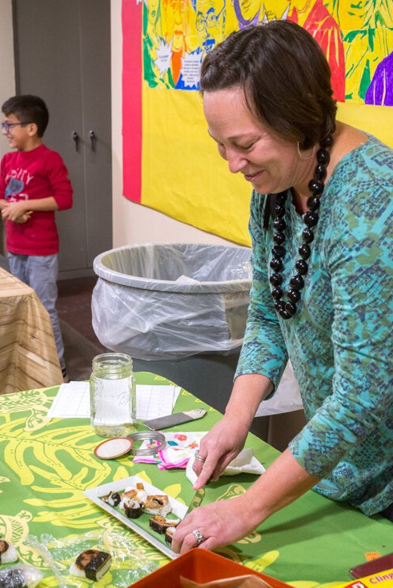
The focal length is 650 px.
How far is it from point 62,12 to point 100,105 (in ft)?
2.26

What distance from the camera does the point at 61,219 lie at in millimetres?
4985

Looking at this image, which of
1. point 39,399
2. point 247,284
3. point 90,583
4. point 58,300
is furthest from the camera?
point 58,300

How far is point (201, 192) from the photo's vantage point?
2656 mm

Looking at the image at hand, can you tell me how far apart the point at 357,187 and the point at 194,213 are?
1913 mm

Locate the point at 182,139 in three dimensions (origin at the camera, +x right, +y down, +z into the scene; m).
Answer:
(-0.06, -0.66, 2.76)

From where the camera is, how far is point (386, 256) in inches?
31.4

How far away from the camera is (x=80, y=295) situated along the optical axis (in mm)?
4849

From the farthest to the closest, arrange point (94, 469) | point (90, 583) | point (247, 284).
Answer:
point (247, 284)
point (94, 469)
point (90, 583)

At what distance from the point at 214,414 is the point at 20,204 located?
85.2 inches

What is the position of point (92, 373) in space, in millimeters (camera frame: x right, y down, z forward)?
(-197, 151, 1224)

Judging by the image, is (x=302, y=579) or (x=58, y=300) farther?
(x=58, y=300)

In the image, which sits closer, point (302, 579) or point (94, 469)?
point (302, 579)

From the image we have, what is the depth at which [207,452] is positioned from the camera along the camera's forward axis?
3.36 ft

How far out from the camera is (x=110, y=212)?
202 inches

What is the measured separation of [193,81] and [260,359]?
1.78 m

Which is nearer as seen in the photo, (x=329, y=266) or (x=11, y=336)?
(x=329, y=266)

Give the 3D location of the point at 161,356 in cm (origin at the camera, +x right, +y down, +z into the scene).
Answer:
(-11, 19, 193)

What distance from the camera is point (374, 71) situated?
1.72 meters

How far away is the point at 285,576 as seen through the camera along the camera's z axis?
84 cm

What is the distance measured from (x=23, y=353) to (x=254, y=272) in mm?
1342

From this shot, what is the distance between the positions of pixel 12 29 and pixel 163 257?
2.88m

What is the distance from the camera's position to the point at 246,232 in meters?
2.37
